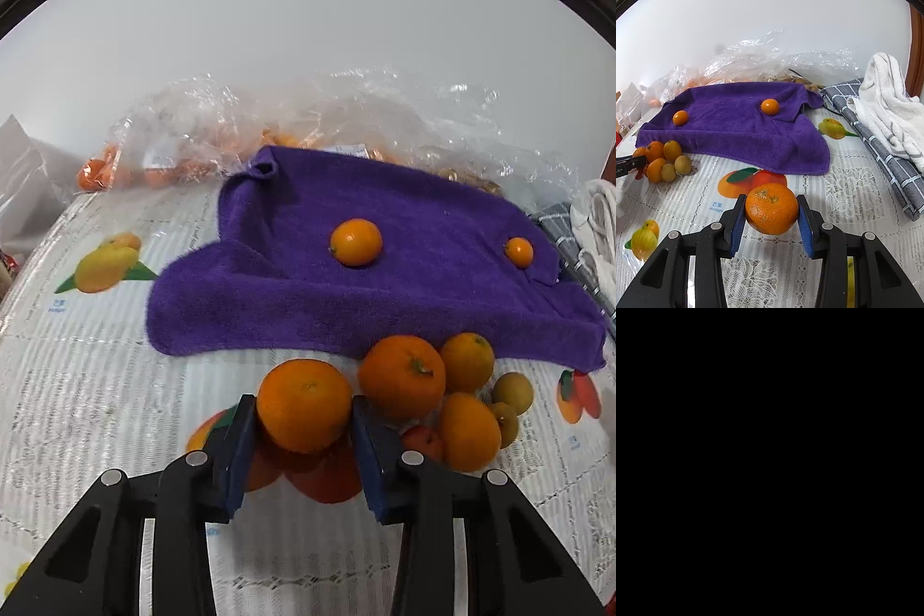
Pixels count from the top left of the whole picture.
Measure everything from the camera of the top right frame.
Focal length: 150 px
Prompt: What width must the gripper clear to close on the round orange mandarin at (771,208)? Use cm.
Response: ~3.9 centimeters

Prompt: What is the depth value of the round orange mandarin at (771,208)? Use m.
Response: ~0.093 meters

